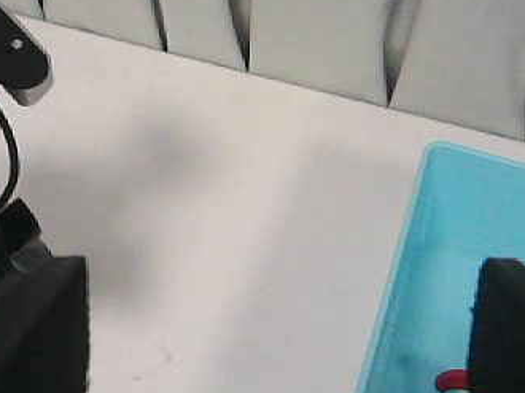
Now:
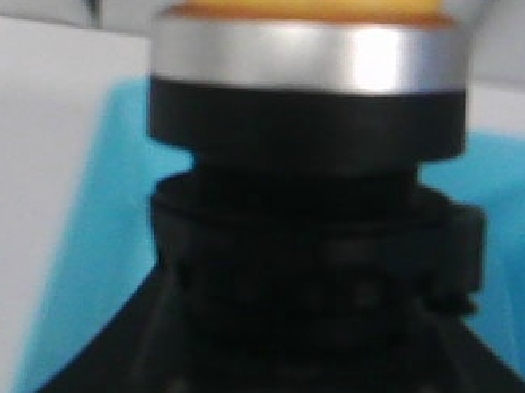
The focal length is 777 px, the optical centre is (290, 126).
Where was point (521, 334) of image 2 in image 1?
out of view
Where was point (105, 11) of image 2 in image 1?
[398, 95]
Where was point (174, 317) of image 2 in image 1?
on the gripper
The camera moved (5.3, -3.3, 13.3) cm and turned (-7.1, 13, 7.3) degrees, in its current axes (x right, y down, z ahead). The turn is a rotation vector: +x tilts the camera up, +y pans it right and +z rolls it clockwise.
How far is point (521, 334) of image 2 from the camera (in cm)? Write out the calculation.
Same point in image 1: out of view, so can't triangulate
Estimated depth ≈ 41.2 cm
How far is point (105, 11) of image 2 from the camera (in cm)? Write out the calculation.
Same point in image 1: (398, 95)
Lens distortion: small
Corrected for the turn = (398, 95) rotated by (7.1, -13, -7.3) degrees = (210, -5)
Disparity in x = 210 − 105 = 105 px
Pixels from centre = 210 − 290 = -80 px
Depth = (focal length × move right − pixels from centre × move ahead) / disparity = (777 × 5.3 − (-80) × 13.3) / 105 = (4118.1 − (-1064)) / 105 = 5182.1 / 105 = 49.4 cm
